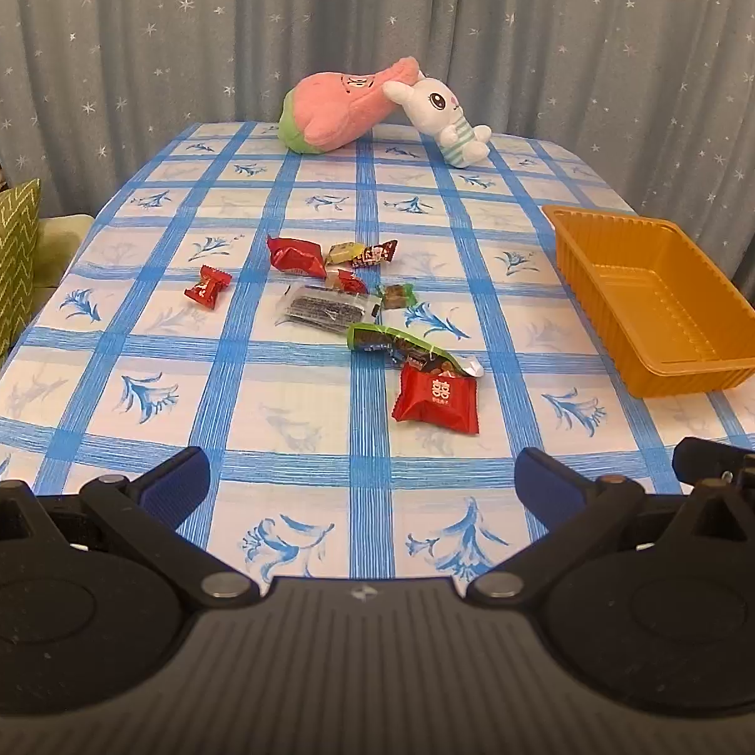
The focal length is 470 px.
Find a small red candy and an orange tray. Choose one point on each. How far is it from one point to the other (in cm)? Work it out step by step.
Small red candy: pixel (443, 400), depth ~ 32.5 cm
Orange tray: pixel (675, 327), depth ~ 43.9 cm
Difference in the image plane ~ 29.9 cm
Depth difference = 43.9 - 32.5 = 11.4 cm
Straight-line distance = sqrt(difference in the image plane**2 + depth difference**2) = sqrt(29.9**2 + 11.4**2) = 32.0 cm
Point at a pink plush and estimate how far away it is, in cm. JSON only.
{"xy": [328, 109], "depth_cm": 62.9}
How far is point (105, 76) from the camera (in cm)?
76.9
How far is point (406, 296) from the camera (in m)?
0.427
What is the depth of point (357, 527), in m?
0.273
